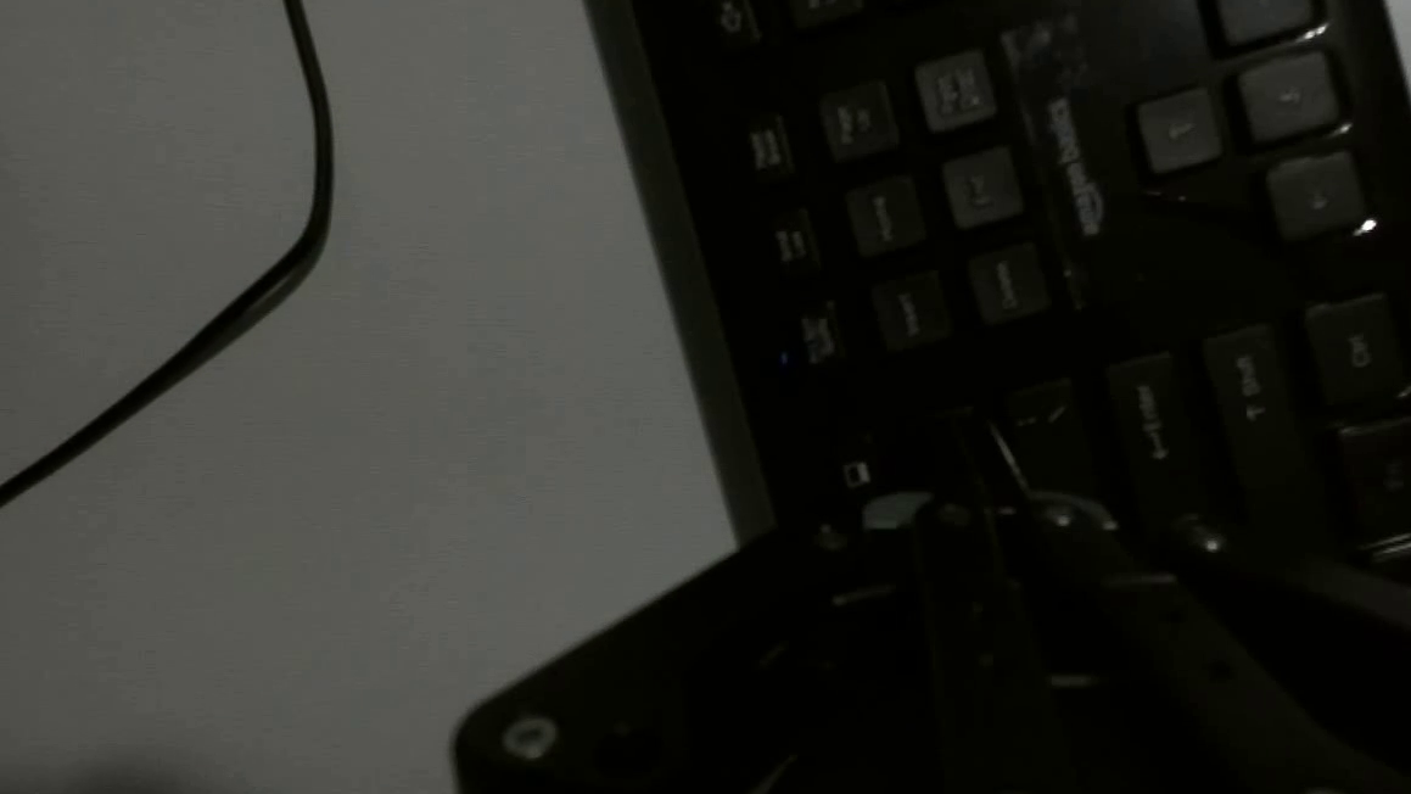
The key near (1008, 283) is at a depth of 6.8 in.
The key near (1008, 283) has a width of 0.5 in.
